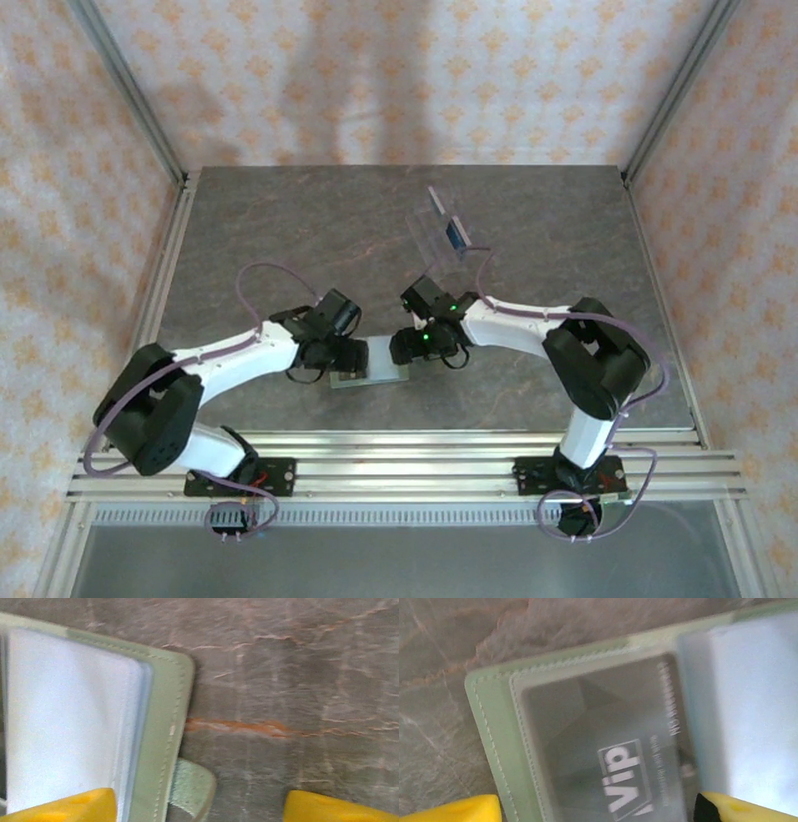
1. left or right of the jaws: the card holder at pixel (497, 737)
Left
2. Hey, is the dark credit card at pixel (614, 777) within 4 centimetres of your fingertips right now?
Yes
